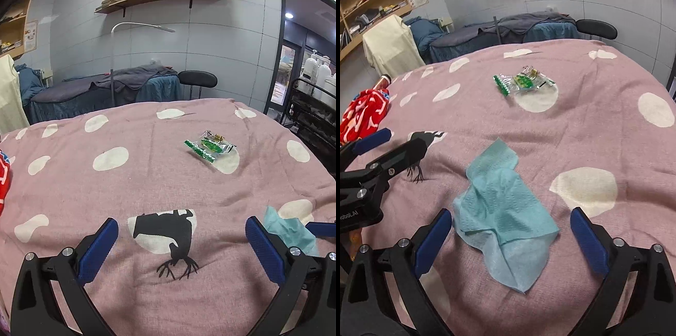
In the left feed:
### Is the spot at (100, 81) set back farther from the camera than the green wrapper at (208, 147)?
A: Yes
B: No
A

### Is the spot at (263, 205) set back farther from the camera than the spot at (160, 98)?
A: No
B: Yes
A

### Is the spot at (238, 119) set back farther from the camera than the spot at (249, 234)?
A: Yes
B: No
A

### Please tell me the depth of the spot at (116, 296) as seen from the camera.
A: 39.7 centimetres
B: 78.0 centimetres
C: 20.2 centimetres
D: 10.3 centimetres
D

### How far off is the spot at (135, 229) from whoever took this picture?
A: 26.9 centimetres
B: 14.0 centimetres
B

